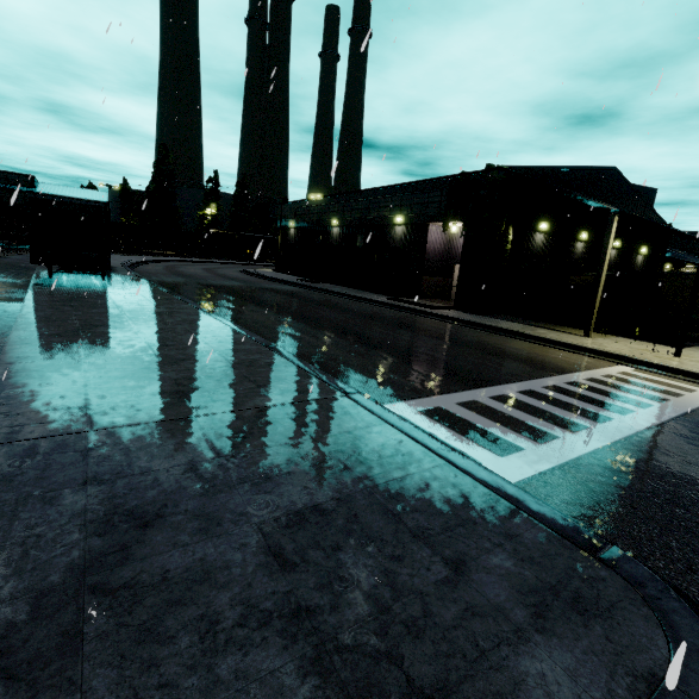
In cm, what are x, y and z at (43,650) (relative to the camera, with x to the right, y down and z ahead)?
(-179, 176, 233)

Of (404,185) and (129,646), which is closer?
(129,646)

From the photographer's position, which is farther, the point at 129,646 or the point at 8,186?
the point at 8,186

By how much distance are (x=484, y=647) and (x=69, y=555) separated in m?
3.07

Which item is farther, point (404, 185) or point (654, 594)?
point (404, 185)

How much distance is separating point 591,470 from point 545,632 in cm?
358

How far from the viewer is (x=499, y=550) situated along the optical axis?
11.3 ft

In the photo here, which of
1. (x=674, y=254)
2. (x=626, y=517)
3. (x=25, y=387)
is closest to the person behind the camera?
(x=626, y=517)

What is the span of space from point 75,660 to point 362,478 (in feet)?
8.91

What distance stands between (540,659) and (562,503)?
8.50 feet

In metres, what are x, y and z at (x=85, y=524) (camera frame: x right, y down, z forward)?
(-2.23, 1.47, 3.33)

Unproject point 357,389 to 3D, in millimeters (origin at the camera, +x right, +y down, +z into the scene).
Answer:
(175, 813, 7808)

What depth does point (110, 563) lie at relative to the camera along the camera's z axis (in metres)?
2.96

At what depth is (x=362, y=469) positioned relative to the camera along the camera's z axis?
4537 millimetres

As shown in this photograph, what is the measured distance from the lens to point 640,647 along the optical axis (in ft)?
8.67

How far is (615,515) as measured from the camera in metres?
4.55

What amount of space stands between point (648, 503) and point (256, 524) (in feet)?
16.0

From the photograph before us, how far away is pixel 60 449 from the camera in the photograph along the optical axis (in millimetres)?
4406

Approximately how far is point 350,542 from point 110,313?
1179cm

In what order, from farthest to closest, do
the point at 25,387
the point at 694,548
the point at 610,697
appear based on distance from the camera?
1. the point at 25,387
2. the point at 694,548
3. the point at 610,697

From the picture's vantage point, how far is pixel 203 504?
371cm

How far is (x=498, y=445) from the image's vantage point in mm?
6067

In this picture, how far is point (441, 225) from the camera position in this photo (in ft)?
81.0
